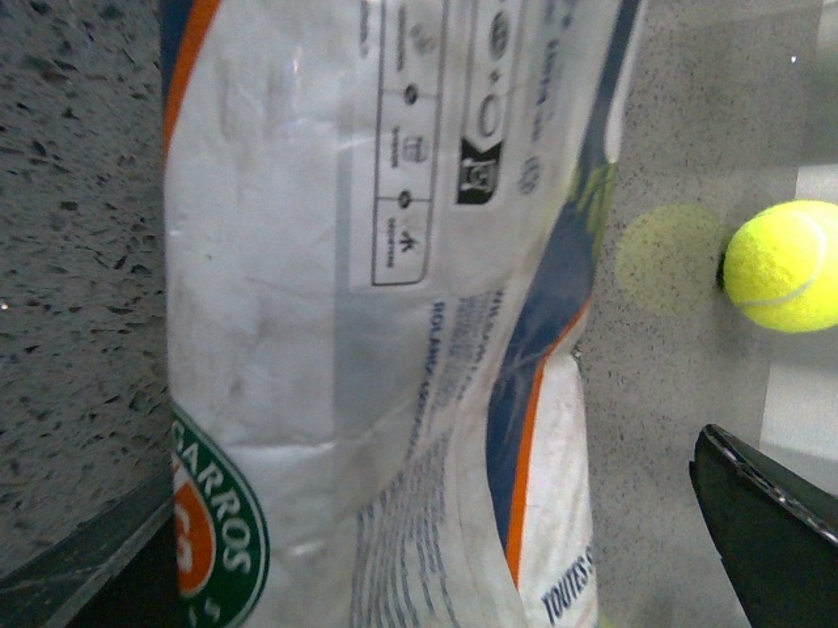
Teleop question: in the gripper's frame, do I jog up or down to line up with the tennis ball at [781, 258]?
down

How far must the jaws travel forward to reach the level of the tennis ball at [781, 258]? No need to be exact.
6 in

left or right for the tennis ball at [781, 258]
right

